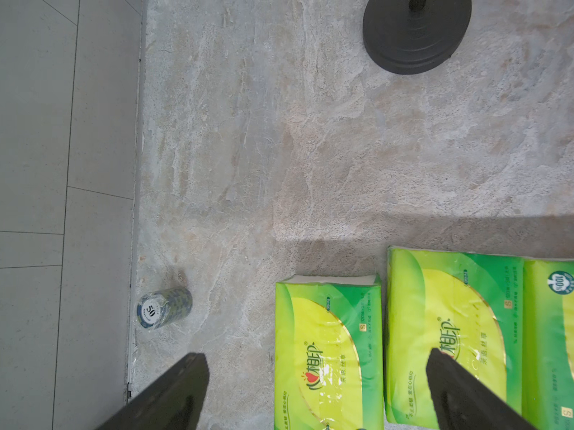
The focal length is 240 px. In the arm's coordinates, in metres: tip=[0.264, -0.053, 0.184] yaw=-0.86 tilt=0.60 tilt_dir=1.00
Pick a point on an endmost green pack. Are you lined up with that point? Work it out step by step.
Endmost green pack: pixel (329, 332)
Going straight down, the gripper lands at: (343, 304)
Error right in the picture ~ -0.013 m
Error up in the picture ~ -0.022 m
Picture right, in the arm's axes = (cos(yaw), sin(yaw)) = (cos(-0.86), sin(-0.86)) = (0.652, -0.758)
Picture up, in the arm's axes = (-sin(yaw), cos(yaw)) = (0.758, 0.652)
Move = error right * picture right + error up * picture up = -0.013 * (0.652, -0.758) + (-0.022) * (0.758, 0.652) = (-0.025, -0.004) m
New position = tip + move = (0.264, -0.053) + (-0.025, -0.004) = (0.239, -0.057) m
Length of the move = sqrt((-0.025)**2 + (-0.004)**2) = 0.025 m
Lined up (within 0.02 m)? 0.025 >= 0.02, so no
